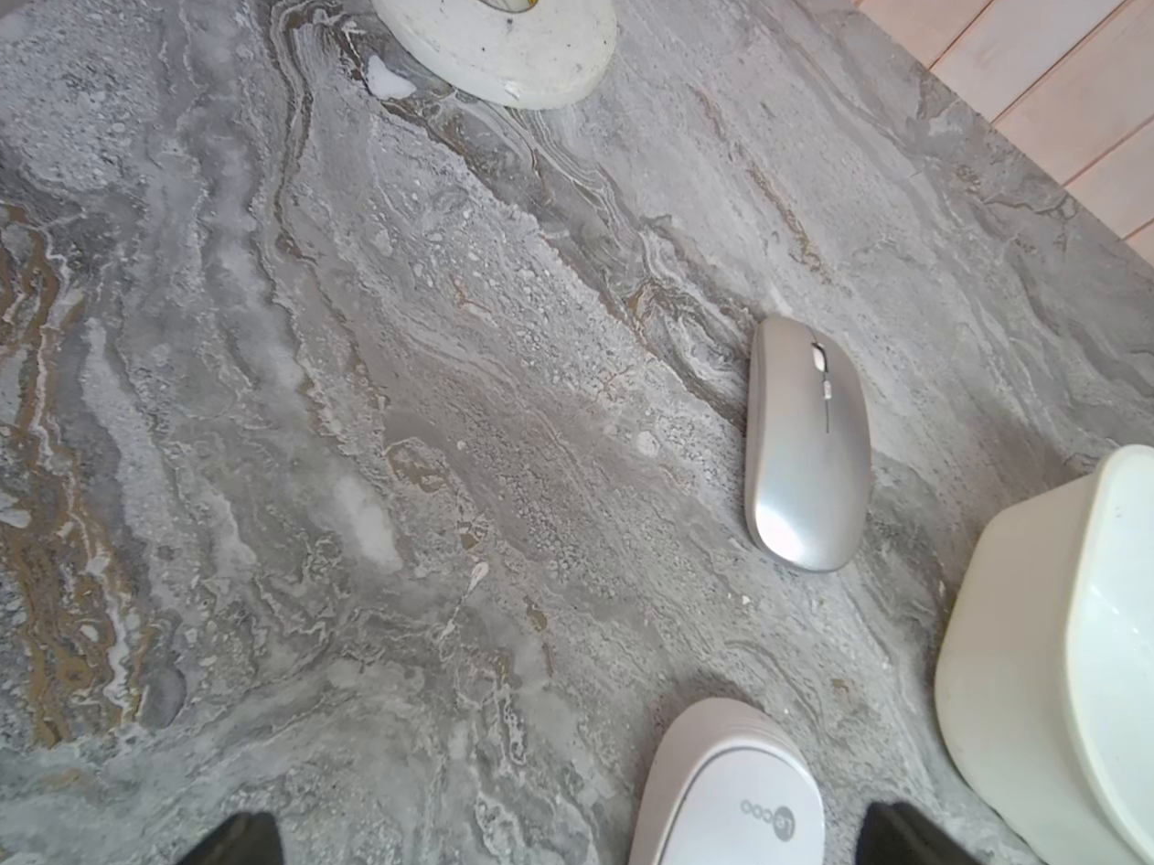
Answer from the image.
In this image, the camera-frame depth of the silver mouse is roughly 247 millimetres.
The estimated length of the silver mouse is 101 millimetres.
